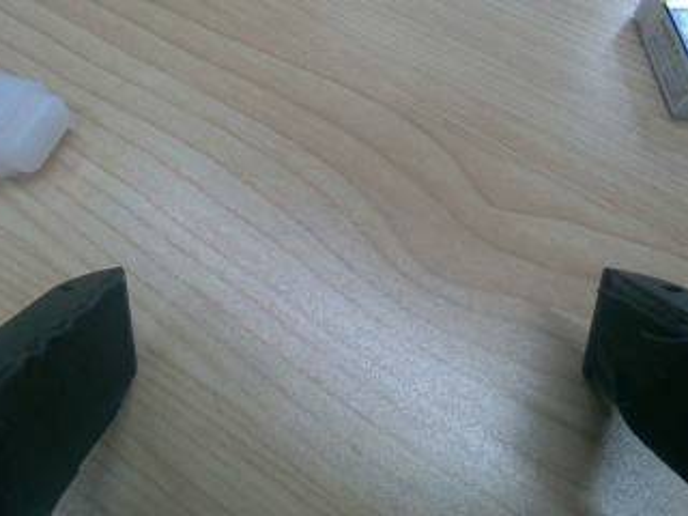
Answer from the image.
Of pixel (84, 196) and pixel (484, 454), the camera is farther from pixel (84, 196).
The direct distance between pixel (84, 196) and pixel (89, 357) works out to 6 cm.
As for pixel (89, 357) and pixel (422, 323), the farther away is pixel (422, 323).
